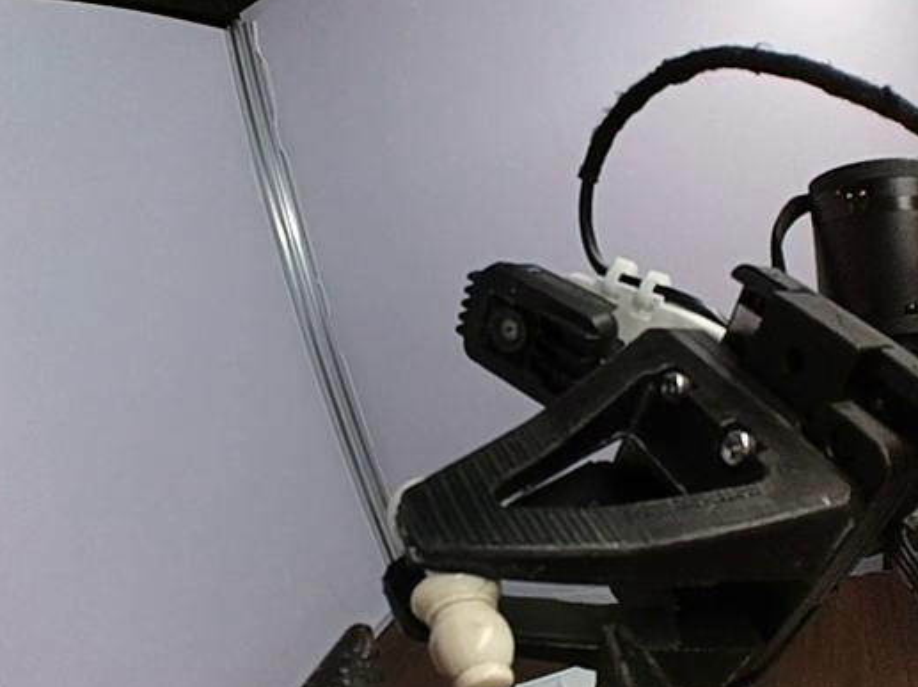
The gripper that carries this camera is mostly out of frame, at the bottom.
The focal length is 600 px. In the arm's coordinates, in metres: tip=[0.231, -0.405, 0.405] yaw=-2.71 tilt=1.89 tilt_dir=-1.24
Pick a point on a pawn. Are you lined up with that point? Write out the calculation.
Pawn: pixel (473, 638)
Where the gripper would land if it went straight down: (490, 654)
Error right in the picture ≈ 0.000 m
Error up in the picture ≈ -0.011 m, after correcting for the viewing angle (in raw pixels, the point is above the landing spot)
Picture right, in the arm's axes = (cos(yaw), sin(yaw)) = (cos(-2.71), sin(-2.71)) = (-0.908, -0.418)
Picture up, in the arm's axes = (-sin(yaw), cos(yaw)) = (0.418, -0.908)
Move = error right × picture right + error up × picture up = 0.000 × (-0.908, -0.418) + (-0.011) × (0.418, -0.908) = (-0.005, 0.010) m
New position = tip + move = (0.231, -0.405) + (-0.005, 0.010) = (0.226, -0.395) m
Length of the move = √((-0.005)² + 0.010²) = 0.011 m
Lined up (within 0.02 m)? 0.011 < 0.02, so yes
